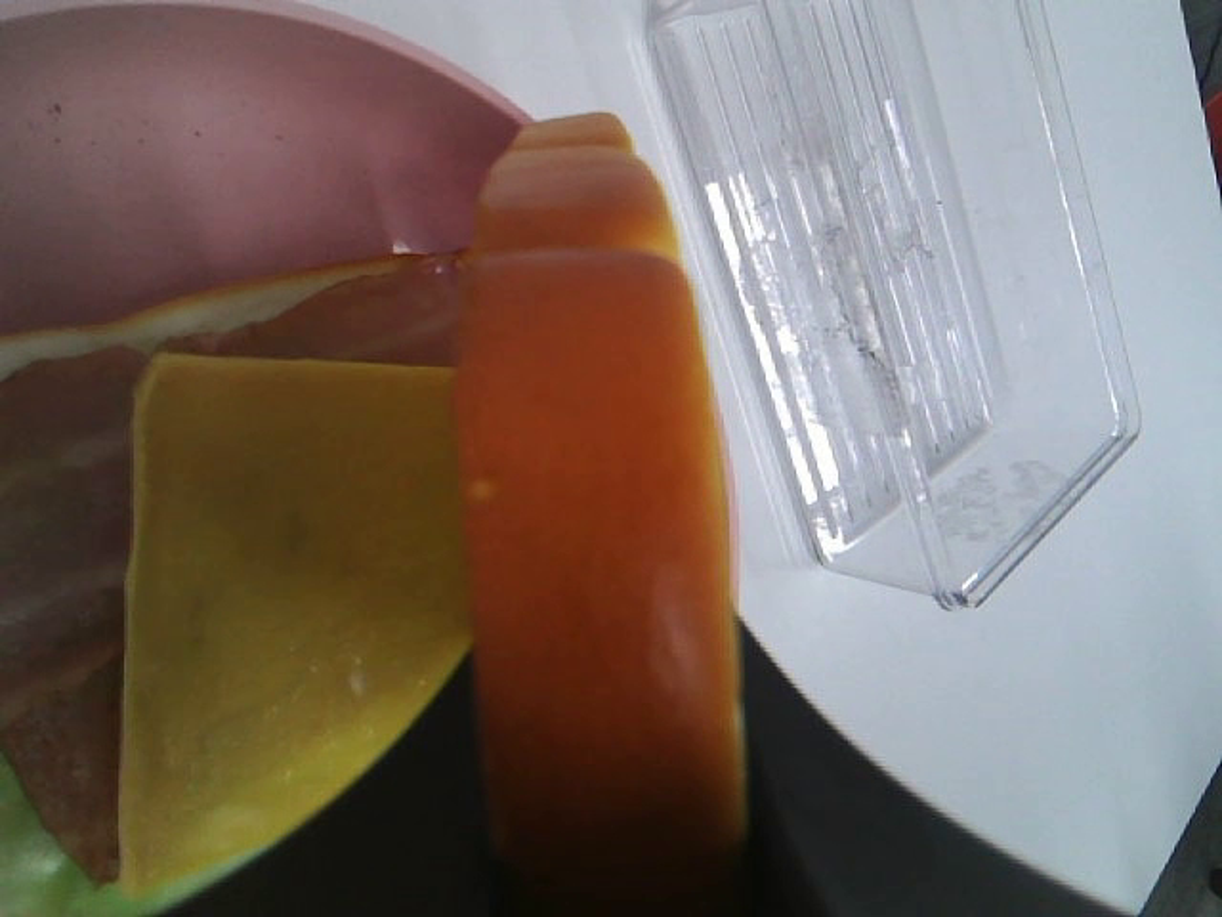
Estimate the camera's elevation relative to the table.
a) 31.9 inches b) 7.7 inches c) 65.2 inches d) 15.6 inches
b) 7.7 inches
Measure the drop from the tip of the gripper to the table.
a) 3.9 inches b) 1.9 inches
a) 3.9 inches
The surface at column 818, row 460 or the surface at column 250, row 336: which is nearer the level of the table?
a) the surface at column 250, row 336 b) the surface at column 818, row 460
b) the surface at column 818, row 460
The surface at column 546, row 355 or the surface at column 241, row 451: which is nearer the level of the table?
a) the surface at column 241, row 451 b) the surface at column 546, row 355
a) the surface at column 241, row 451
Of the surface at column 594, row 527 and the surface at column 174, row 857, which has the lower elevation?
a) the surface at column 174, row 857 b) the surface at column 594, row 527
a) the surface at column 174, row 857
